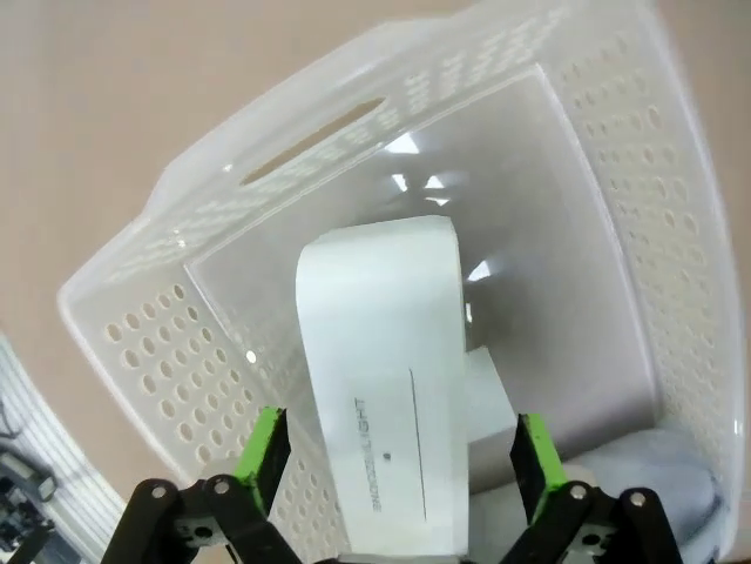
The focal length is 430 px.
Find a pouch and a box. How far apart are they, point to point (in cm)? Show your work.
Pouch: at (676, 470), depth ≈ 15.2 cm
Box: at (380, 351), depth ≈ 12.2 cm
Difference across the image ≈ 15.5 cm
Depth difference = 15.2 - 12.2 = 3.0 cm
Straight-line distance = sqrt(difference across the image^2 + depth difference^2) = sqrt(15.5^2 + 3.0^2) = 15.8 cm
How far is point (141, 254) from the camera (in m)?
0.135
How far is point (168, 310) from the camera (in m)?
0.174
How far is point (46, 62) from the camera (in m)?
0.170
